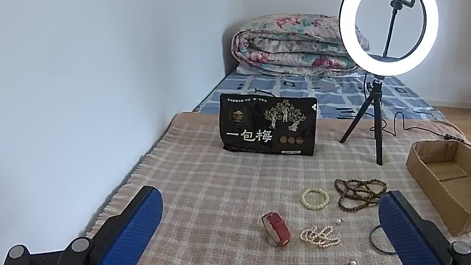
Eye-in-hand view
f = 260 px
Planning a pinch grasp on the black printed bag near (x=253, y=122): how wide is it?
14.2 cm
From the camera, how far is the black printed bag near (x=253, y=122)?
63.8 cm
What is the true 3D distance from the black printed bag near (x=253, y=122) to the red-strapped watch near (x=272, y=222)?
30.3 cm
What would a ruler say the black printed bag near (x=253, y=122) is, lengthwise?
23.4 cm
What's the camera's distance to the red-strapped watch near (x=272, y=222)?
37.5 cm
